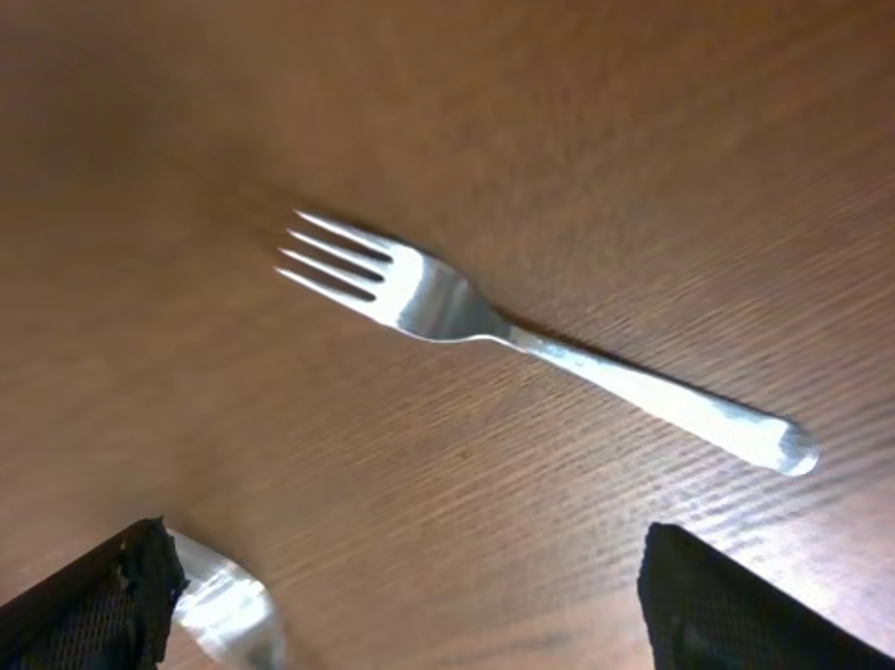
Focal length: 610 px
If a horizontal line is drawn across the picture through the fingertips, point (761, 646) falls below it.
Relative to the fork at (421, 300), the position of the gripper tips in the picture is lower.
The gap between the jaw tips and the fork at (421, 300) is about 4.5 in.
